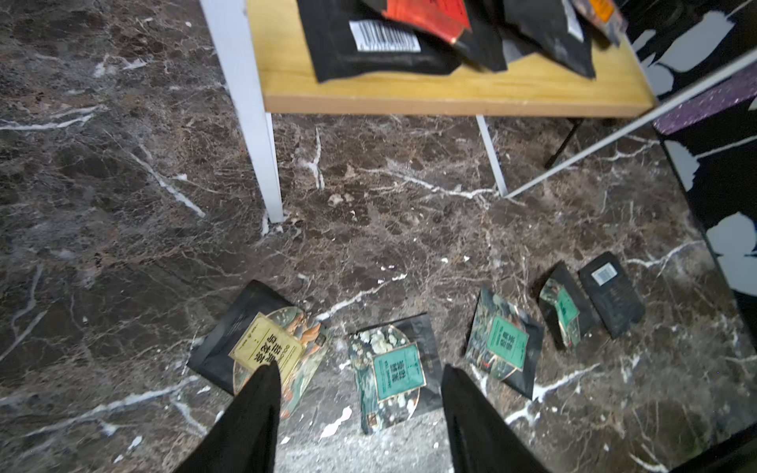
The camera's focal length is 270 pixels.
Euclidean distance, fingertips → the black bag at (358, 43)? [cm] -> 13.7 cm
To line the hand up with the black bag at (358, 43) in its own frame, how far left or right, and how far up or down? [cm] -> left by 0.6 cm and up by 10.5 cm
